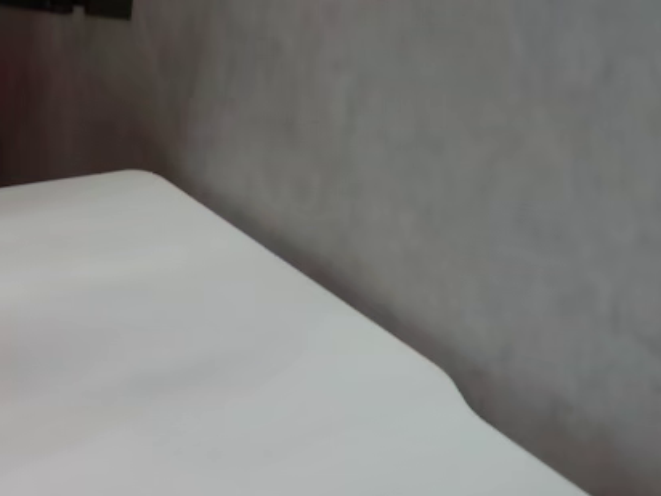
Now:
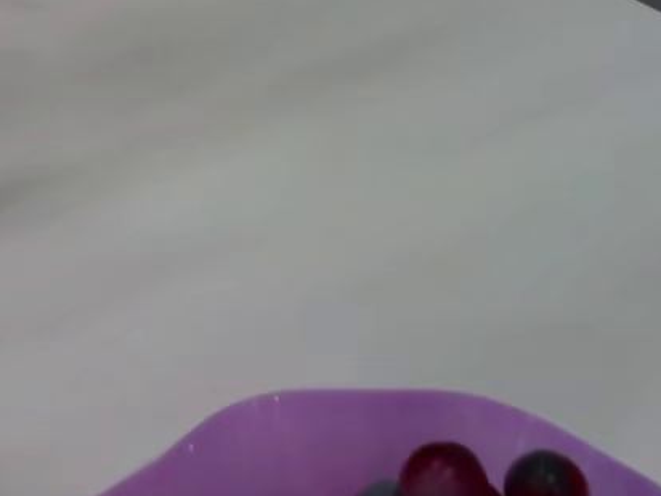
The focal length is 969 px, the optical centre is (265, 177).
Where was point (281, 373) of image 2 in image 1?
out of view
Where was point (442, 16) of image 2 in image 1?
[254, 346]
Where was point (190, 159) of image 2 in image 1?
[35, 467]
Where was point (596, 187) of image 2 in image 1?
out of view
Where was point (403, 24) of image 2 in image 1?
[223, 351]
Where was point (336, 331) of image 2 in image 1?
out of view
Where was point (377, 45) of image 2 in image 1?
[201, 369]
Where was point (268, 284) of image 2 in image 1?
out of view
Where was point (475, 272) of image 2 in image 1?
out of view
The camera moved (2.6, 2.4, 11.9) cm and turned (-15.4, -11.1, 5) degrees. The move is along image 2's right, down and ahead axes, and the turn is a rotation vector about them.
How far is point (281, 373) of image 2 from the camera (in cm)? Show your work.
In image 1: out of view, so can't triangulate
Depth by eye ≈ 37.3 cm
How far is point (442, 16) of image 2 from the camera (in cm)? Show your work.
In image 1: (254, 346)
Lens distortion: small
Without the rotation = (254, 346) rotated by (15.4, 11.1, -5) degrees = (447, 76)
Shift in y = 76 - 16 = 60 px
Pixels from centre = 76 - 177 = -101 px
Depth = (focal length × move down - pixels from centre × move ahead) / shift = (969 × 2.4 - (-101) × 11.9) / 60 = (2325.6 - (-1201.9)) / 60 = 3527.5 / 60 = 58.8 cm
